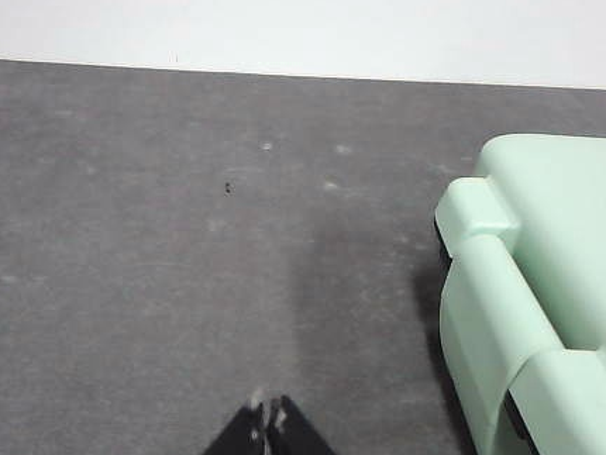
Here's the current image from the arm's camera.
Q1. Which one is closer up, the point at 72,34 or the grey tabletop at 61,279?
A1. The grey tabletop at 61,279

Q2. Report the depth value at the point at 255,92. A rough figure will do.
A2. 0.65 m

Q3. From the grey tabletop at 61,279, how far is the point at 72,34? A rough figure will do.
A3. 0.41 m

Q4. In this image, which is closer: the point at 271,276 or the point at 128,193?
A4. The point at 271,276

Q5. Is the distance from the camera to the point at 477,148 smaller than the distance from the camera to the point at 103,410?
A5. No

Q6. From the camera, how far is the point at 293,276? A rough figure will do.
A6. 0.37 m

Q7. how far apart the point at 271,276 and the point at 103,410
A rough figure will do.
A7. 0.13 m

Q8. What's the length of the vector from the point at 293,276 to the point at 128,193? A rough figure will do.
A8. 0.14 m

